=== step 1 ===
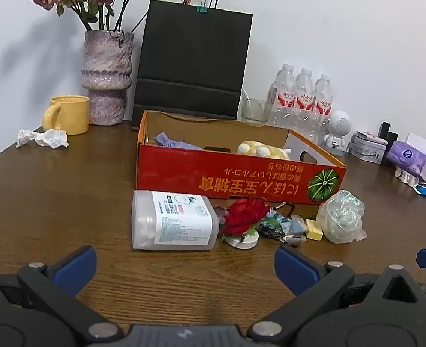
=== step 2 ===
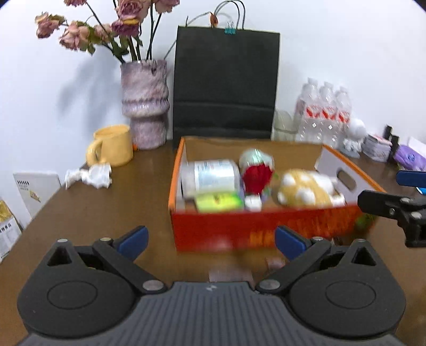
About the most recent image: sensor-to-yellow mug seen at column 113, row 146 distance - 41.2 cm
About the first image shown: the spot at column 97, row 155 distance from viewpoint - 48.4 cm
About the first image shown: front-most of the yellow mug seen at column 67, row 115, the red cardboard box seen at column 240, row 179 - the red cardboard box
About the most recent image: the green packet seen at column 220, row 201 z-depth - 29.2 cm
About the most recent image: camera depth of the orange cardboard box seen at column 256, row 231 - 21.9 cm
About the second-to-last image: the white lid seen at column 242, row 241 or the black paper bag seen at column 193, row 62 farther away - the black paper bag
